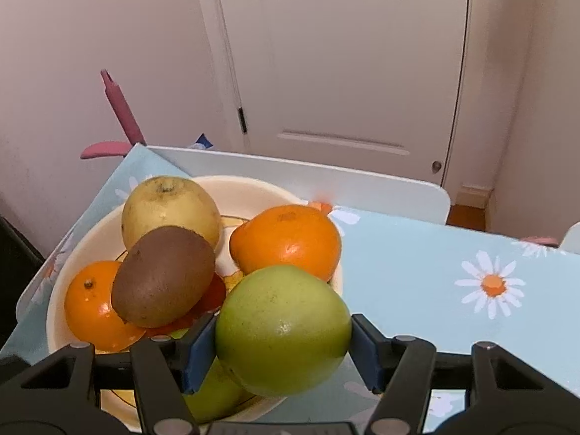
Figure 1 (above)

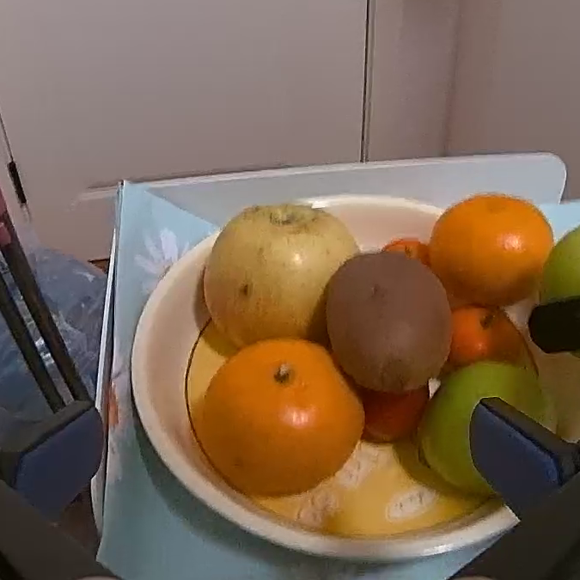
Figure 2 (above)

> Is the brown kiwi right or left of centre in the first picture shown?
left
